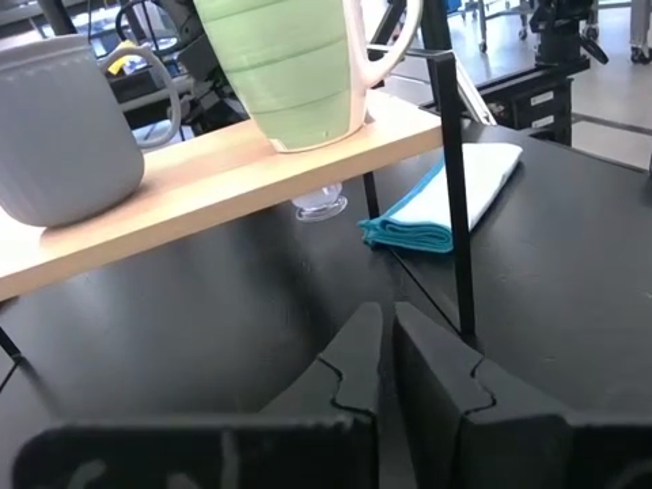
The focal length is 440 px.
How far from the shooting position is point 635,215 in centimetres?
35.5

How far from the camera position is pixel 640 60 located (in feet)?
10.676

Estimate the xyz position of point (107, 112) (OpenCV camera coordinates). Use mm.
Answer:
(-125, -76, 257)

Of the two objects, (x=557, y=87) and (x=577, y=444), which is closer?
(x=577, y=444)

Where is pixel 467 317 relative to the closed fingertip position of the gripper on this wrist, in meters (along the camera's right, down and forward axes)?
(0.080, 0.029, 0.183)

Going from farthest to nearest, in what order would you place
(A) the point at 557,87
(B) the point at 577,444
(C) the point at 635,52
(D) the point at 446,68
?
(C) the point at 635,52
(A) the point at 557,87
(D) the point at 446,68
(B) the point at 577,444

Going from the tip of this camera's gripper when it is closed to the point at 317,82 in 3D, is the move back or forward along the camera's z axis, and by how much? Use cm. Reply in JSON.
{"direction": "forward", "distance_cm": 12.3}

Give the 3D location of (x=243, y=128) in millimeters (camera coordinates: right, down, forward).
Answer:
(-68, -96, 369)

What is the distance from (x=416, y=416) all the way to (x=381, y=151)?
0.172 metres

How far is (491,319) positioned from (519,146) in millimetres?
329

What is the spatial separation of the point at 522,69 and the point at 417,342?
0.876m

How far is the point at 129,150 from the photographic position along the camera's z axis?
0.890ft

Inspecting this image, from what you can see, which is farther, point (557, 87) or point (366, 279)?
point (557, 87)

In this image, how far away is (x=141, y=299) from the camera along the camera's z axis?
0.480m

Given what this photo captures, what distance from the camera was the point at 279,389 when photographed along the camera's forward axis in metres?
0.308

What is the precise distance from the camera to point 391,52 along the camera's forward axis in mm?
247

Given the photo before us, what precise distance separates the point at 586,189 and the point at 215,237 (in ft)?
1.395

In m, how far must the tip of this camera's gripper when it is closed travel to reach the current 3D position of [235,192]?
0.144

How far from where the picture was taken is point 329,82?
234mm

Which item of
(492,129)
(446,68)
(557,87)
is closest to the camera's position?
(446,68)

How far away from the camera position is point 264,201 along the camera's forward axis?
231mm

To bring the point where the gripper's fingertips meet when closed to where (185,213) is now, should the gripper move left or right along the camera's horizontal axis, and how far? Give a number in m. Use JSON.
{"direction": "left", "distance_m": 0.086}

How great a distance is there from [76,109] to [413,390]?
23.8 centimetres

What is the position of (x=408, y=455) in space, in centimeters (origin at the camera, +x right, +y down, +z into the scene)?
(4.5, 11.5, 23.6)

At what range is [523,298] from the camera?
0.312 meters

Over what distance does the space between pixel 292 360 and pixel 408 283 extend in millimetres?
116

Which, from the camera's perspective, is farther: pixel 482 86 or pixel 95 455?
pixel 482 86
